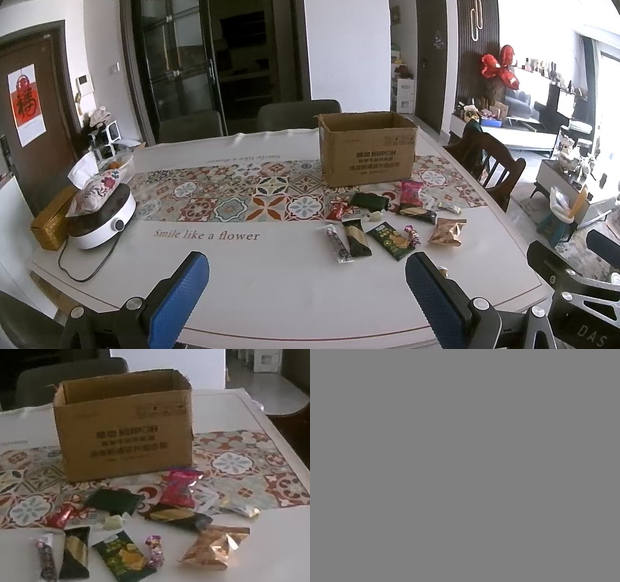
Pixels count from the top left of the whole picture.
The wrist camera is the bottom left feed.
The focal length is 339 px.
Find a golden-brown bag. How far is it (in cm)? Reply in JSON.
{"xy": [215, 546], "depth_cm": 40.7}
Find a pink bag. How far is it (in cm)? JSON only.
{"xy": [178, 488], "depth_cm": 53.4}
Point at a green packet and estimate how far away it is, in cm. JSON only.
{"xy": [124, 558], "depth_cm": 42.3}
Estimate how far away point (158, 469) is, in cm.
60.4
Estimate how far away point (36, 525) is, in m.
0.494
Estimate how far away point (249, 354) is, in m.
3.833
